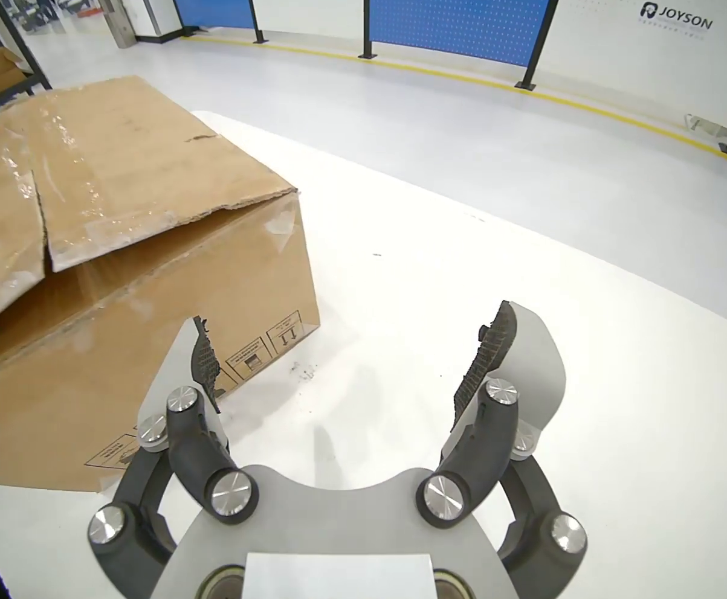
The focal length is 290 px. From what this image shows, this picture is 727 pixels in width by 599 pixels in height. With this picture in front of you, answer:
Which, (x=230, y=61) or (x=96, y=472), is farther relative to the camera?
(x=230, y=61)

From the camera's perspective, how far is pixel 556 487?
0.707 feet

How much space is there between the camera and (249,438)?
0.241 meters

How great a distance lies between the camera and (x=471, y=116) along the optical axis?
1.933 metres

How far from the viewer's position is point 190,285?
0.522ft

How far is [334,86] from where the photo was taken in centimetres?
226.1

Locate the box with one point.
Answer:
(131, 187)

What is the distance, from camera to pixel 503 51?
2097 mm

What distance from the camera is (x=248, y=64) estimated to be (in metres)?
2.632

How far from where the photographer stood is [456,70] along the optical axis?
7.827 feet

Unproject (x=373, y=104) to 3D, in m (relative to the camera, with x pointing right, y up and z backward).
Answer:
(0.057, 1.413, -2.053)

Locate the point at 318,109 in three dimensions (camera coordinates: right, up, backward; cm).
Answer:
(-33.9, 137.9, -204.6)

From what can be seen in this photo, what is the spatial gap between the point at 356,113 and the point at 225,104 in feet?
3.519

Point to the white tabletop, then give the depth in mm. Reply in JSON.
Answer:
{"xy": [492, 279], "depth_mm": 326}

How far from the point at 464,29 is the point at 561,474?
3.001 m

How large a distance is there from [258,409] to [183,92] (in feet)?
10.371

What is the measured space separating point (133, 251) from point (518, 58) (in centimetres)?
295.6

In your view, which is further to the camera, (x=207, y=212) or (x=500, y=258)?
(x=500, y=258)
